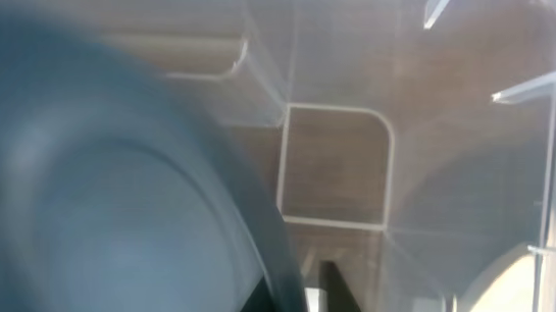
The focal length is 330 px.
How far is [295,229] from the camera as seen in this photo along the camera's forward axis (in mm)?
215

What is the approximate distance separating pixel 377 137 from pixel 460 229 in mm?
78

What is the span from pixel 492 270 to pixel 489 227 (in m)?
0.03

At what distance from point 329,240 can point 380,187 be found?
0.156 ft

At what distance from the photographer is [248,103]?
224 mm

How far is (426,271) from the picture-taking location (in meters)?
0.20

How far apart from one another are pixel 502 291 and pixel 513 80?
13.4 centimetres

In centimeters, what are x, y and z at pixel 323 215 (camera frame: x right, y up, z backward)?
(3.0, -3.9, -21.4)

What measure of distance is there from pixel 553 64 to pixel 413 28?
91 millimetres

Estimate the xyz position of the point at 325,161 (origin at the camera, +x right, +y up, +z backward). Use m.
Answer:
(0.031, -0.004, -0.215)

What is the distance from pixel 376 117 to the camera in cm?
21.2

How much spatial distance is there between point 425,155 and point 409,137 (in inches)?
0.62

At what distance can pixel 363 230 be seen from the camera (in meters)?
0.21

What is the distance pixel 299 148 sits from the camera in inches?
8.57

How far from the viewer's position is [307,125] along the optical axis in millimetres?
218

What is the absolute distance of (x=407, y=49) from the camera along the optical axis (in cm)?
21.4

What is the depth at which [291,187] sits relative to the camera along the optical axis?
21.7cm

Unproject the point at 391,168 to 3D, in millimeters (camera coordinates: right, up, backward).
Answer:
(73, -8, -210)
